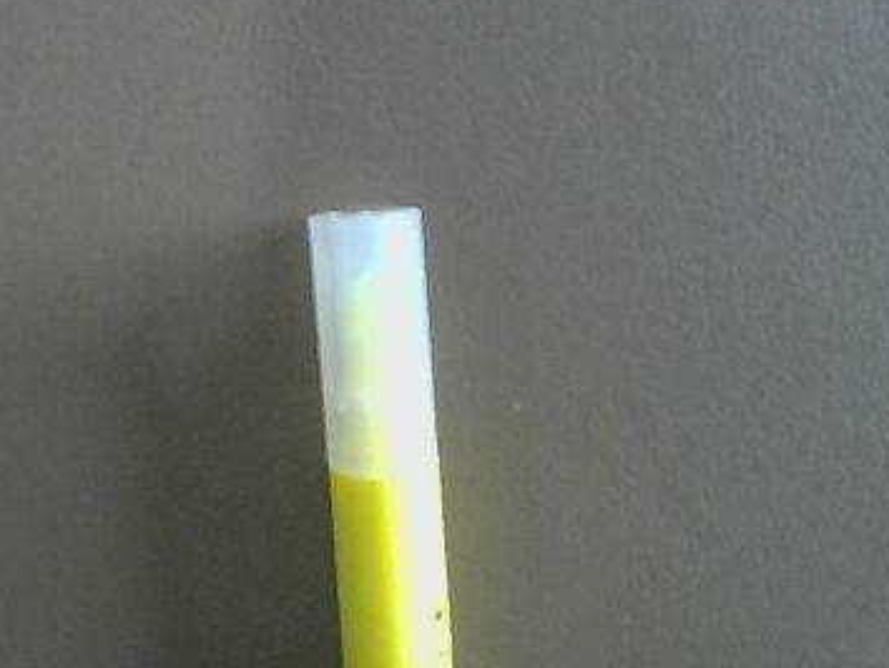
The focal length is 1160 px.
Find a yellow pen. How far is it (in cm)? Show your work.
Pixel: (372, 315)
Edges: (336, 534), (441, 526)
Span in pixels = sqrt((441 - 336)**2 + (534 - 526)**2) = 105 px
Actual span ~ 1.4 cm
Depth = focal length * actual span / span in pixels = 1160 * 1.4 / 105 = 15.5 cm
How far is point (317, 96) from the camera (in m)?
0.17
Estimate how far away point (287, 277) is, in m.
0.17
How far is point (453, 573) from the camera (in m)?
0.17
